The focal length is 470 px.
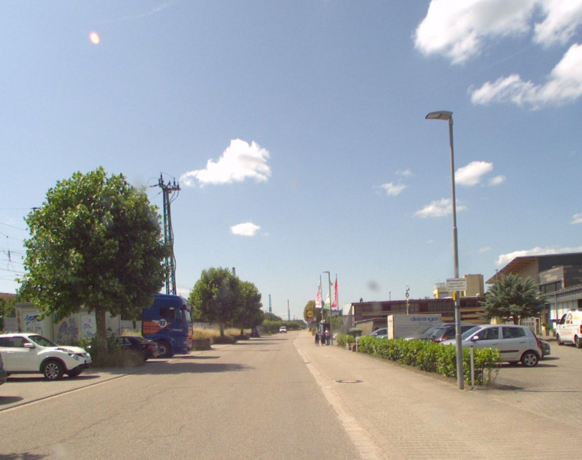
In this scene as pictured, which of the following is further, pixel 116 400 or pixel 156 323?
pixel 156 323

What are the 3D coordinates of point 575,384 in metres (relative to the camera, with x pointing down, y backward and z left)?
(3.63, -10.91, -6.74)

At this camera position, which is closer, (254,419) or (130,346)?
(254,419)

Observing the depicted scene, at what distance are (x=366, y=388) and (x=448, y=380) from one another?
107 inches

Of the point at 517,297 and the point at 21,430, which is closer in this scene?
the point at 21,430

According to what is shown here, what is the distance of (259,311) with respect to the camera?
72258mm

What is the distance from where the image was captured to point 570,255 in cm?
5597

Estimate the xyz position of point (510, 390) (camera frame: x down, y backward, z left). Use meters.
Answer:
(3.56, -10.31, -4.95)

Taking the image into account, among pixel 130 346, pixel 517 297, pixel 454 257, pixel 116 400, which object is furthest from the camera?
pixel 517 297

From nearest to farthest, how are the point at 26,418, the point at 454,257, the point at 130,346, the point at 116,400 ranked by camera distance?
1. the point at 26,418
2. the point at 116,400
3. the point at 454,257
4. the point at 130,346

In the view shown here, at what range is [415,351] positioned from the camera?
16.1 m

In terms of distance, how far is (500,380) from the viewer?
1218 cm

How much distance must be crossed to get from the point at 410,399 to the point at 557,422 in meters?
2.90

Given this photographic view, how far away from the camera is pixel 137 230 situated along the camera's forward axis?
20964 mm

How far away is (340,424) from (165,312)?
21490mm

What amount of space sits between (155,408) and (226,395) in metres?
2.20

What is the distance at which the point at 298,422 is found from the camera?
24.2ft

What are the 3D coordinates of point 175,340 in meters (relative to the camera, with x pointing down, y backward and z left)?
(6.36, -26.52, 6.86)

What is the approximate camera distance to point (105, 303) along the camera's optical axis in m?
19.1

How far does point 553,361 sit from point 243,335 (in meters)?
58.3

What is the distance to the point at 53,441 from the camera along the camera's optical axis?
6.09 m

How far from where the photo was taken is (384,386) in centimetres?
1136

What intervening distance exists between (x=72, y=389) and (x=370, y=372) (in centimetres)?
905
